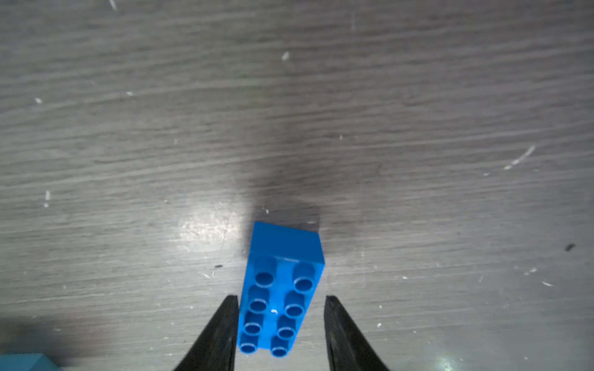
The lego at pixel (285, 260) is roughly 0.030 metres across.
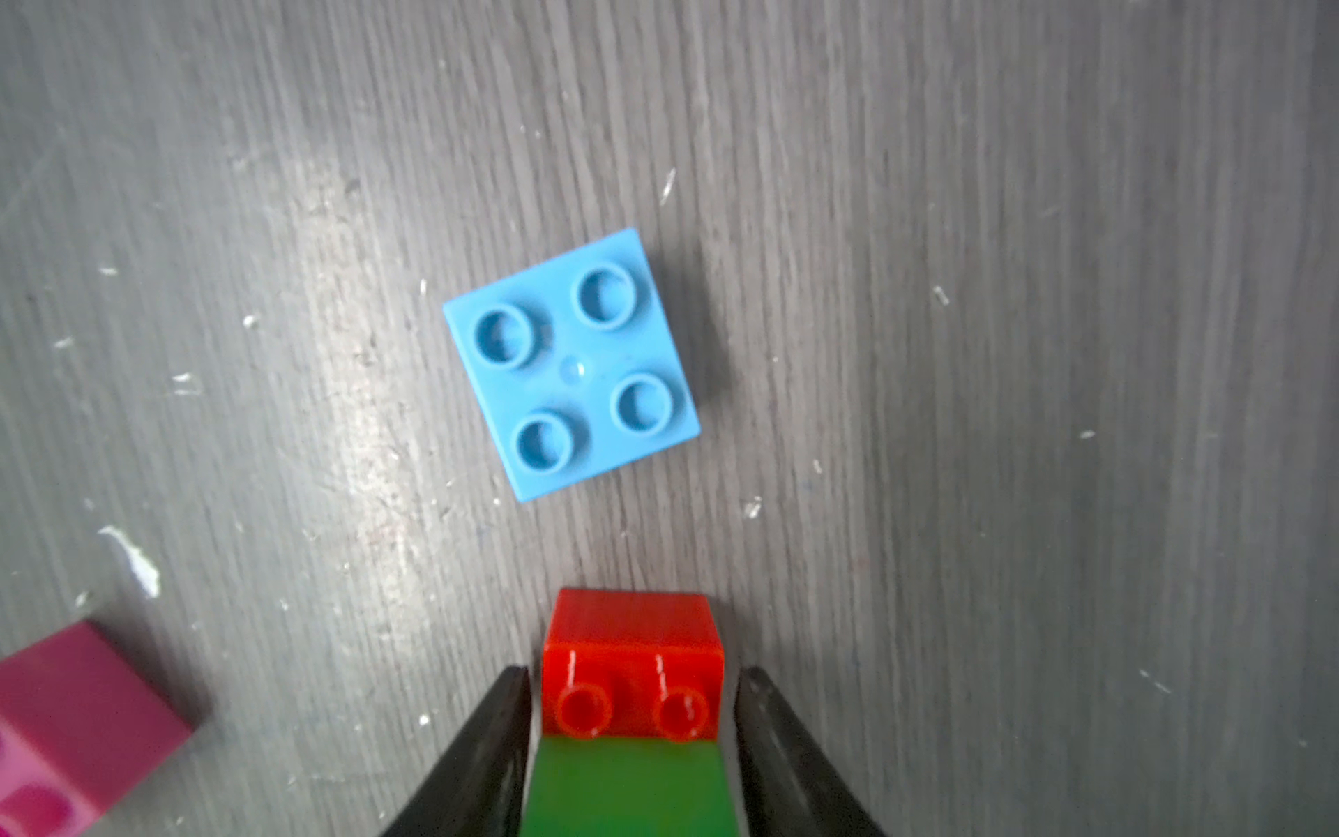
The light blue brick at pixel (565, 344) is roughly 0.031 metres across.
